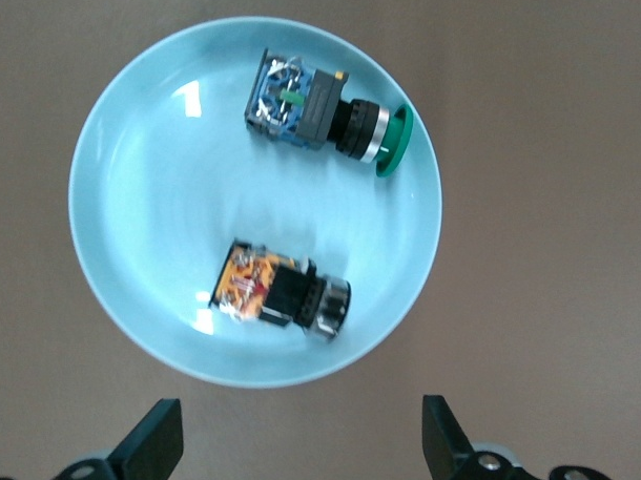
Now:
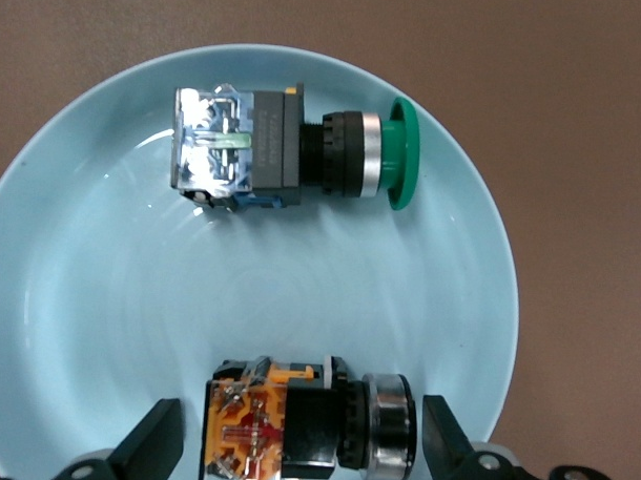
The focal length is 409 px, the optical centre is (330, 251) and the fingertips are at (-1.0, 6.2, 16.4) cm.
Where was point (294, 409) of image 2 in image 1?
[279, 279]
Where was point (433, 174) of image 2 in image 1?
[410, 161]
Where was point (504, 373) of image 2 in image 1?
[410, 298]
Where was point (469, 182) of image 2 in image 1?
[431, 174]
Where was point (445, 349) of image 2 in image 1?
[378, 275]
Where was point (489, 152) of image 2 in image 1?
[451, 157]
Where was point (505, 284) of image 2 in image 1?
[430, 247]
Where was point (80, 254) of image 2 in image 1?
[156, 134]
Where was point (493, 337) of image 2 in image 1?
[410, 276]
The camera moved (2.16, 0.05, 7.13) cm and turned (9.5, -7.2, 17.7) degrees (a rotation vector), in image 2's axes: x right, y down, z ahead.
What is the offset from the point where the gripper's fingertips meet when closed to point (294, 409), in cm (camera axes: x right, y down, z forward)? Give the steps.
Match in image 1: (279, 279)
Lens distortion: small
Without the rotation = (279, 279) rotated by (-9.5, 7.2, -17.7) degrees = (351, 354)
Parallax in x = 351 − 294 = 57 px
Pixels from centre = 351 − 330 = 21 px
Depth = (focal length × move right − pixels from centre × move ahead) ÷ parallax = (409 × 2.16 − 21 × 7.13) ÷ 57 = (883.44 − 149.73) ÷ 57 = 733.71 ÷ 57 = 12.9 cm
Right of the camera = (x − centre x) × depth ÷ focal length = (294 − 330) × 12.9 ÷ 409 = -1.1 cm
Down from the camera = (y − centre y) × depth ÷ focal length = (409 − 251) × 12.9 ÷ 409 = 5.0 cm
From the fingertips = (right, down, depth) − fingertips = (-1.1, 5.0, 12.9) − (-1.0, 6.2, 16.4) = (-0.1, -1.2, -3.5) cm
Between the fingers? maybe
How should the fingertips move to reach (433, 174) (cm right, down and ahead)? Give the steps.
Match in image 1: (410, 161)
Lens distortion: small
Without the rotation = (410, 161) rotated by (-9.5, 7.2, -17.7) degrees = (440, 200)
Parallax in y = 200 − 174 = 26 px
Pixels from centre = 200 − 251 = -51 px
Depth = (focal length × move down − pixels from centre × move ahead) ÷ parallax = (409 × 0.05 − (-51) × 7.13) ÷ 26 = (20.45 − (-363.63)) ÷ 26 = 384.08 ÷ 26 = 14.8 cm
Right of the camera = (x − centre x) × depth ÷ focal length = (433 − 330) × 14.8 ÷ 409 = 3.7 cm
Down from the camera = (y − centre y) × depth ÷ focal length = (174 − 251) × 14.8 ÷ 409 = -2.8 cm
From the fingertips = (right, down, depth) − fingertips = (3.7, -2.8, 14.8) − (-1.0, 6.2, 16.4) = (4.7, -9.0, -1.6) cm
Between the fingers? no
